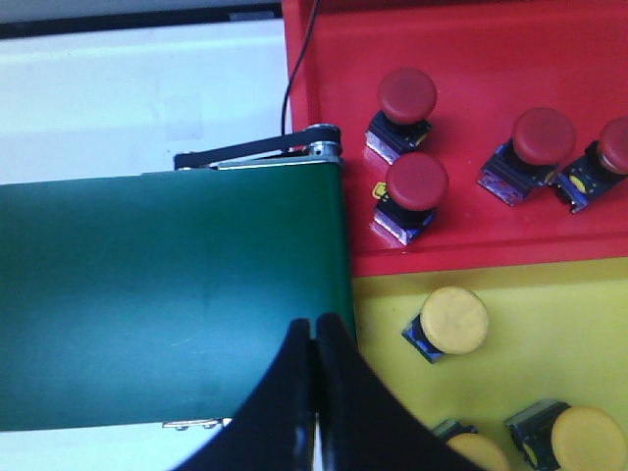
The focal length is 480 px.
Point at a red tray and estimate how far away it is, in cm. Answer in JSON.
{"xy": [500, 59], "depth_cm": 40.6}
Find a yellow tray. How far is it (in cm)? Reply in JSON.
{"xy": [554, 345], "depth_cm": 33.7}
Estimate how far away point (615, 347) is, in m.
0.335
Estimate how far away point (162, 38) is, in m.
0.424
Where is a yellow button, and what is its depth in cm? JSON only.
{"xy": [454, 316], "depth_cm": 27.2}
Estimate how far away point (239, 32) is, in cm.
42.5
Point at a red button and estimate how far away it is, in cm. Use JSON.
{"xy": [406, 93], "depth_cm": 31.3}
